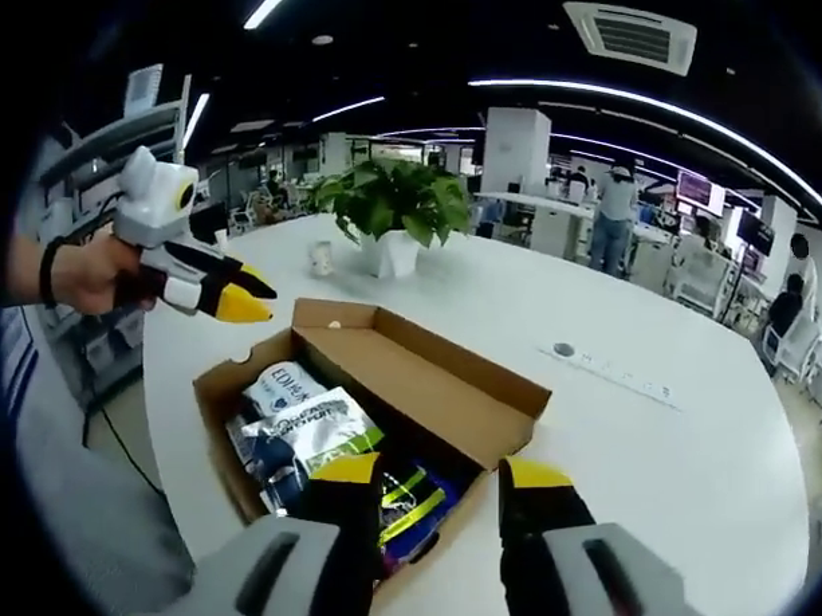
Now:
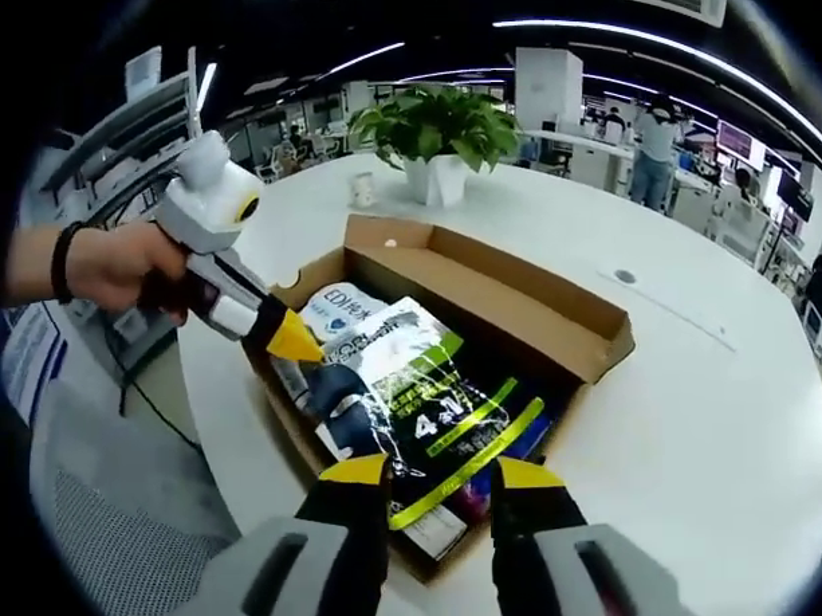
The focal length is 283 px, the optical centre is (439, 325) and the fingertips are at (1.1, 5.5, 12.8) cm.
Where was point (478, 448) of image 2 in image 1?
[388, 523]
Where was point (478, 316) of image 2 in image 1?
[398, 410]
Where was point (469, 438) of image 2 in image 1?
[382, 515]
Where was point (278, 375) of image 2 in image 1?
[231, 440]
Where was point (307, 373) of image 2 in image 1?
[253, 445]
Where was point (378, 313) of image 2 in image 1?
[315, 397]
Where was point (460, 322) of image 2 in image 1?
[383, 414]
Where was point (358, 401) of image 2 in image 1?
[293, 473]
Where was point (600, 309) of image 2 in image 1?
[525, 390]
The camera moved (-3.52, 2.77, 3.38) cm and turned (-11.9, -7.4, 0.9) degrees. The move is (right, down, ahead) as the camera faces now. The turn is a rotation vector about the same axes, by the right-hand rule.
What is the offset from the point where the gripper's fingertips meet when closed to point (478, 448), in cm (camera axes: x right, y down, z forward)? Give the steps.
In image 1: (388, 523)
Lens distortion: too large to triangulate
Estimated depth ≈ 15.7 cm
Right of the camera ≈ 2.3 cm
Down from the camera ≈ 7.4 cm
Offset = (right, down, depth) - fingertips = (2.3, 7.4, 15.7) - (1.1, 5.5, 12.8) = (1.2, 1.9, 2.9) cm
Between the fingers? no
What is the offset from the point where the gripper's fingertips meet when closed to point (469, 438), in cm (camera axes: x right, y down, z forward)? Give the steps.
In image 1: (382, 515)
Lens distortion: too large to triangulate
Estimated depth ≈ 16.2 cm
Right of the camera ≈ 1.8 cm
Down from the camera ≈ 6.8 cm
Offset = (right, down, depth) - fingertips = (1.8, 6.8, 16.2) - (1.1, 5.5, 12.8) = (0.7, 1.3, 3.4) cm
Between the fingers? no
